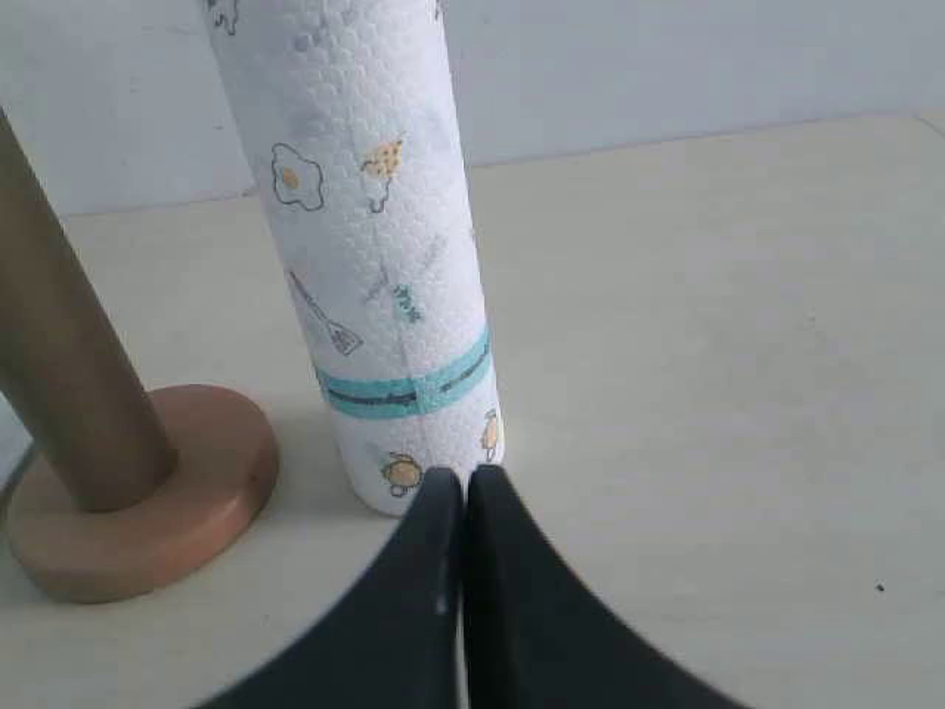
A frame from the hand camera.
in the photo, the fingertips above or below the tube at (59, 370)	below
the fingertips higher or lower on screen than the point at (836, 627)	higher
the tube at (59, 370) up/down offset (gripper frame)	down by 6 centimeters
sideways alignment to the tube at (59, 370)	left by 17 centimeters
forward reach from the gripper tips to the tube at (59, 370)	19 centimeters
